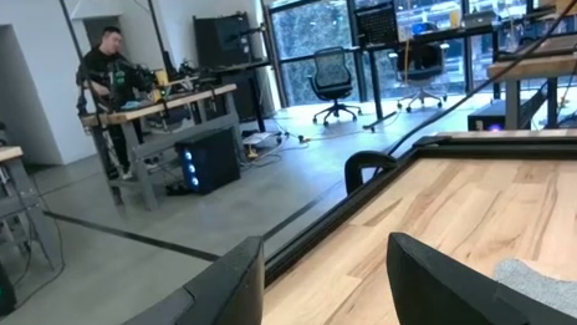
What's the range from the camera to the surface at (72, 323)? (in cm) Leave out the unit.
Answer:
174.1
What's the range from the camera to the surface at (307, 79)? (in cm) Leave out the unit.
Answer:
508.7
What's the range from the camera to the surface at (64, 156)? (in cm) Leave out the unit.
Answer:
451.1
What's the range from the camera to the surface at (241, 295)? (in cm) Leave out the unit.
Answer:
7.6
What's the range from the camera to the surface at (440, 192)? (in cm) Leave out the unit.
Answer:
61.2
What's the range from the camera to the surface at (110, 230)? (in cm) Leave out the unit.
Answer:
274.9
